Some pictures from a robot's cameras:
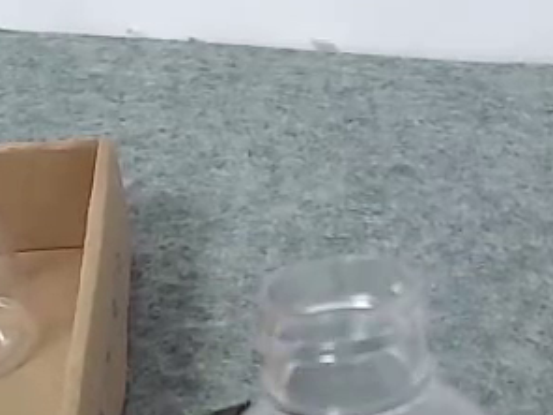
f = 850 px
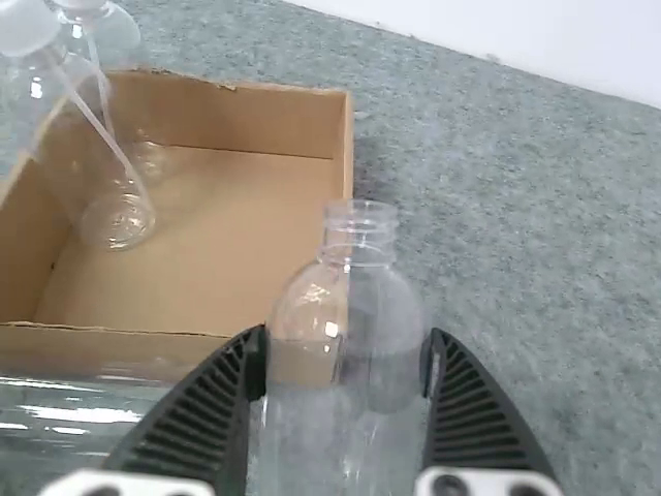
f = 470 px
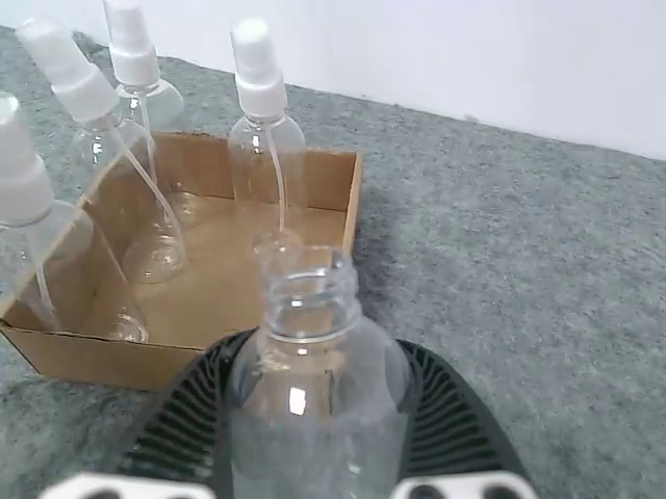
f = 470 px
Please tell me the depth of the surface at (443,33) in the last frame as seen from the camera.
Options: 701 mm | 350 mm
350 mm
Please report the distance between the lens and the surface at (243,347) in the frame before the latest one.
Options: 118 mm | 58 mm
118 mm
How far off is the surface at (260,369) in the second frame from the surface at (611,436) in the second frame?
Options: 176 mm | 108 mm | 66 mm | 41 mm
176 mm
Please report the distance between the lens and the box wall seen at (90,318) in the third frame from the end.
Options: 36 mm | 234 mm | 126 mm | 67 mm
234 mm
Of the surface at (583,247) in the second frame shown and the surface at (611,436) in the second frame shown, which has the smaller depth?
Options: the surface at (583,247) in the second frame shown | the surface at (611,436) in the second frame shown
the surface at (611,436) in the second frame shown
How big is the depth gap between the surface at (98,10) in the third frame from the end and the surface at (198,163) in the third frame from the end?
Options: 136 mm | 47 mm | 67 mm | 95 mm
67 mm
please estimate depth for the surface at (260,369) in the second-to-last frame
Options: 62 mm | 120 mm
120 mm
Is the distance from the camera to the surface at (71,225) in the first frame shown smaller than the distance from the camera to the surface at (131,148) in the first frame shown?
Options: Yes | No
Yes
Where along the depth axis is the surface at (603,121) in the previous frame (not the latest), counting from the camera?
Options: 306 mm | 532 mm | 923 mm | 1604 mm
306 mm
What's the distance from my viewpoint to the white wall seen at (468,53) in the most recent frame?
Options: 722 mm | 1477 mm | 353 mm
353 mm
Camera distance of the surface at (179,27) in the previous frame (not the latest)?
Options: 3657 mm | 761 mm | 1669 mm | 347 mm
347 mm
